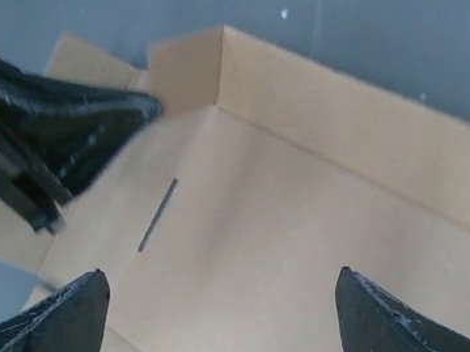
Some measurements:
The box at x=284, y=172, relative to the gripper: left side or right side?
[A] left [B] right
B
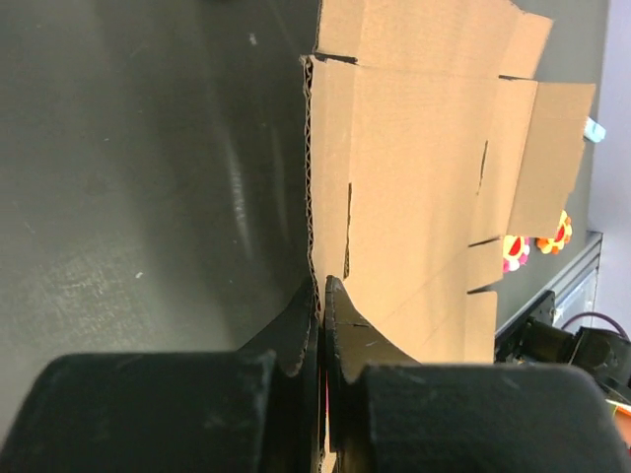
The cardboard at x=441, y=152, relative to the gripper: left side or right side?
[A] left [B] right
B
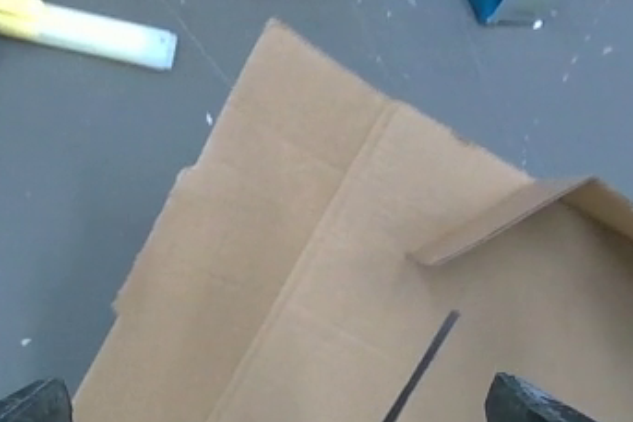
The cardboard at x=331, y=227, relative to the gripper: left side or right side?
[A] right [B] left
A
